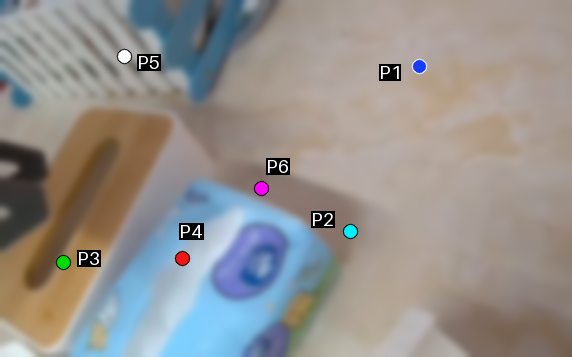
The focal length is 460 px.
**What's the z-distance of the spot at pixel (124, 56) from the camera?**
41.4 centimetres

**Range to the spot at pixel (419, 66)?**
34.1 centimetres

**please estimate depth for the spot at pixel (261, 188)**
33.8 centimetres

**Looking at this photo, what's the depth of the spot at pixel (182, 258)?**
25.9 centimetres

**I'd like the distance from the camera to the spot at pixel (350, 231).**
29.4 centimetres

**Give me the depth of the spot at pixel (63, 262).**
29.7 centimetres

